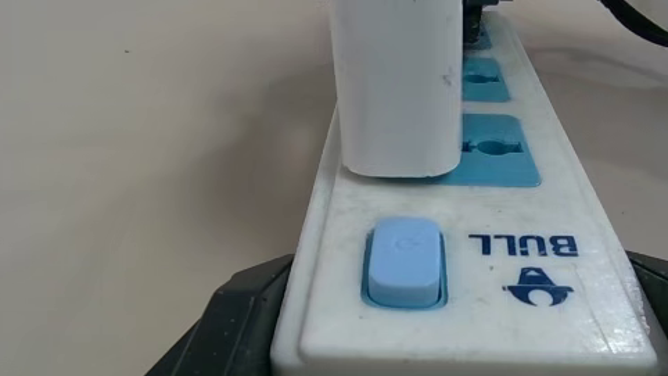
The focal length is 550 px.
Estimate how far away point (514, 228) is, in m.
0.097
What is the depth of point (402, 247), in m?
0.086
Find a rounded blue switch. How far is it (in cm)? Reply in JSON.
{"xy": [406, 243], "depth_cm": 8.7}
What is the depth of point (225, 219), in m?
0.148
